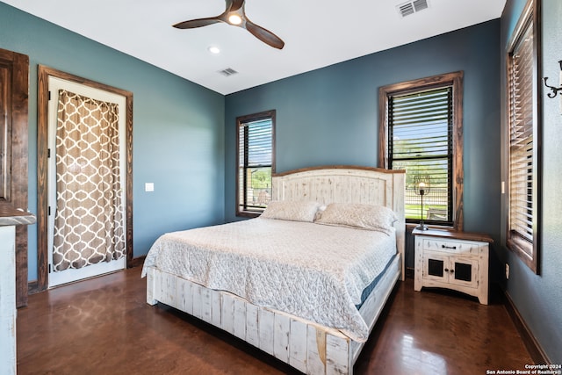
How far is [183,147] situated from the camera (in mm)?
4145

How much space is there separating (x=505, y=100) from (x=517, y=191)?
0.95m

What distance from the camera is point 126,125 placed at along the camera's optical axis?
11.2 feet

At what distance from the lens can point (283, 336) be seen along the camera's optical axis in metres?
1.56

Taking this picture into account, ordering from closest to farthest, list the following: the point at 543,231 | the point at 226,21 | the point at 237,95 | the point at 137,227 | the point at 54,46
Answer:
the point at 543,231 → the point at 226,21 → the point at 54,46 → the point at 137,227 → the point at 237,95

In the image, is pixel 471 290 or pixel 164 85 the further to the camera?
pixel 164 85

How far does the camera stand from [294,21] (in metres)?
2.72

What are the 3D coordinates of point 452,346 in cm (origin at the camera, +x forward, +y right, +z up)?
(178, 120, -111)

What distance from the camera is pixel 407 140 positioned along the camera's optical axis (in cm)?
323

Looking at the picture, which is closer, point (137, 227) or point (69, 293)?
point (69, 293)

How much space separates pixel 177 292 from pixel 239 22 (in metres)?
2.44

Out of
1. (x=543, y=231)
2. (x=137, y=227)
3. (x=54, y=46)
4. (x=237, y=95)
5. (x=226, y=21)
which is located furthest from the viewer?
(x=237, y=95)

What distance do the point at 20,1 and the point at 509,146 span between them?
4791 mm

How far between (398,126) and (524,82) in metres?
1.32

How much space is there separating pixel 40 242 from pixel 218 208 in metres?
2.56

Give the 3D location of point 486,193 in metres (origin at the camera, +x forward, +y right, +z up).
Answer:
(2.72, 2.20, -0.07)

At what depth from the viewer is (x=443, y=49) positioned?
2.95m

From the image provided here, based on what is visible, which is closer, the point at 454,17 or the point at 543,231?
the point at 543,231

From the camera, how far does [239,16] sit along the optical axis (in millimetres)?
2209

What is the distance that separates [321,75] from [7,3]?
352 centimetres

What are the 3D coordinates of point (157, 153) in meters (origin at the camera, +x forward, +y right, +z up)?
(3.79, -1.84, 0.51)

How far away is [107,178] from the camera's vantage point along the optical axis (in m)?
3.22

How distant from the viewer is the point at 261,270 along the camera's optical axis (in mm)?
1679
